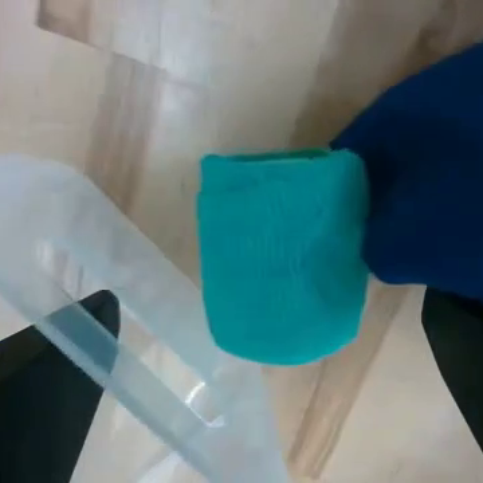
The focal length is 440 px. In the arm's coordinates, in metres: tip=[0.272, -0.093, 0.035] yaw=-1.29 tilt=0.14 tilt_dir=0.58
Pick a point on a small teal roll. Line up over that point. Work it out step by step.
Small teal roll: at (283, 255)
Spot straight below the gripper: (284, 313)
Error right in the picture: about -0.001 m
Error up in the picture: about 0.016 m
Picture right, in the arm's axes = (cos(yaw), sin(yaw)) = (cos(-1.29), sin(-1.29)) = (0.277, -0.961)
Picture up, in the arm's axes = (-sin(yaw), cos(yaw)) = (0.961, 0.277)
Move = error right * picture right + error up * picture up = -0.001 * (0.277, -0.961) + 0.016 * (0.961, 0.277) = (0.015, 0.005) m
Target = tip + move = (0.272, -0.093) + (0.015, 0.005) = (0.287, -0.088) m
Length of the move = sqrt(0.015^2 + 0.005^2) = 0.016 m
Lined up to begin with (within 0.02 m)? 0.016 < 0.02, so yes
